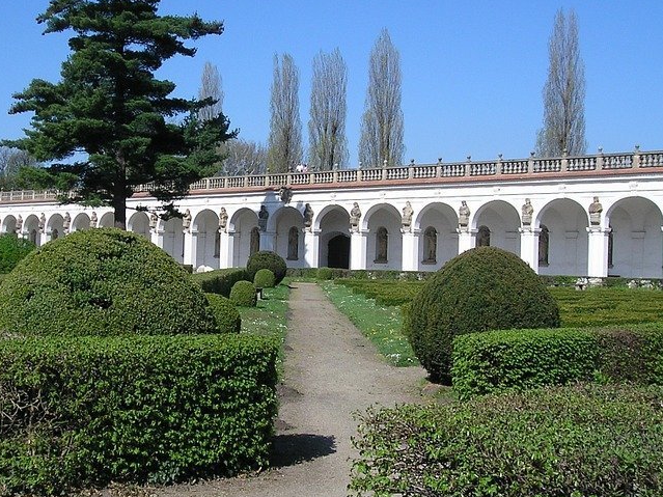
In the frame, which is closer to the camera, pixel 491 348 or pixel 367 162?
pixel 491 348

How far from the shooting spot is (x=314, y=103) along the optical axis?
2193 inches

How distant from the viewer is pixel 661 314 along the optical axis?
62.1 feet

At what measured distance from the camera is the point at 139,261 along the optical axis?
7847 millimetres

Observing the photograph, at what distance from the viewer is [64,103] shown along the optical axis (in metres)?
29.5

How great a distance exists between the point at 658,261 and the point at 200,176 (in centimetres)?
2219

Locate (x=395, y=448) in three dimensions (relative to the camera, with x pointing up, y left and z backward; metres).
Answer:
(-1.00, -0.32, -3.95)

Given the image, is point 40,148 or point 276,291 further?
point 276,291

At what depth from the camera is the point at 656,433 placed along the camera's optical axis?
4159 millimetres

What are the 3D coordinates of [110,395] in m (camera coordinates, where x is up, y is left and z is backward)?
(-1.21, 1.81, -6.33)

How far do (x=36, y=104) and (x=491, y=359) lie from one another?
82.0 ft

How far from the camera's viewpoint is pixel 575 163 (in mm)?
38741

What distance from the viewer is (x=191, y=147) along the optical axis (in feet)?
105

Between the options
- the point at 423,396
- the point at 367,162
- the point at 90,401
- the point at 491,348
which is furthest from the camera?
the point at 367,162

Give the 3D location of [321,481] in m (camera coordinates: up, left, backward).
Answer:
(-2.15, 0.10, -7.21)

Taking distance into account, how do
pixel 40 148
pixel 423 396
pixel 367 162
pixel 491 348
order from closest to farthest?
1. pixel 491 348
2. pixel 423 396
3. pixel 40 148
4. pixel 367 162

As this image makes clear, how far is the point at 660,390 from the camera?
619 cm

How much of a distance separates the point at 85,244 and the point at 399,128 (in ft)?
151

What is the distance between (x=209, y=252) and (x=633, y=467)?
5229 cm

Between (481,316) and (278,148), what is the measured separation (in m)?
45.9

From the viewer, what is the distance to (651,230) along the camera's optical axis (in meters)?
38.8

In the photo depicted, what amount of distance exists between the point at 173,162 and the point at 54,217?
117 ft

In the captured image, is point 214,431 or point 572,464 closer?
point 572,464
